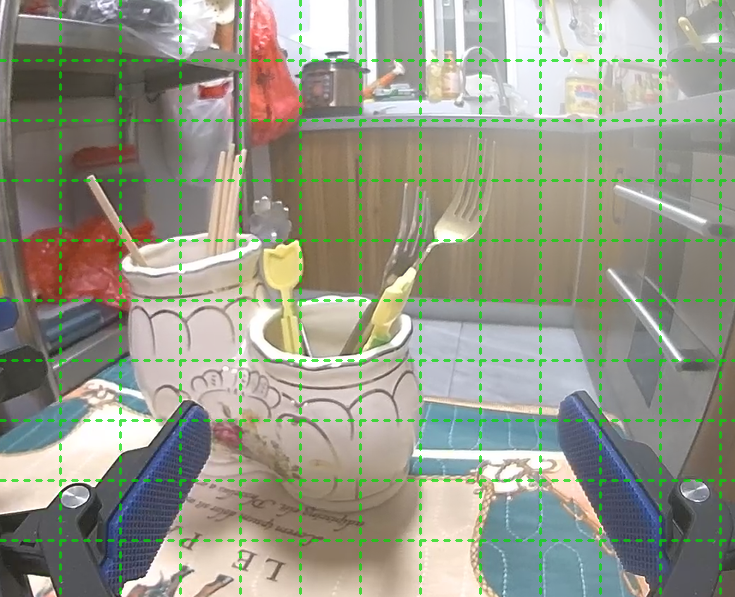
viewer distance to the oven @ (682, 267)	23.5 in.
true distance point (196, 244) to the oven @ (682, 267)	28.6 in.
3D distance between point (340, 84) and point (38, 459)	66.0 in.
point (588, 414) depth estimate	3.6 in.
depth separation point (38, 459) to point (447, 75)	64.4 in.
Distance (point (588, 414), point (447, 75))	83.1 in.
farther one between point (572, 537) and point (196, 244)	Point (196, 244).
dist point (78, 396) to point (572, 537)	14.8 in.
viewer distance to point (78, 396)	12.1 in.
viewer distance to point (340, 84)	62.6 in.
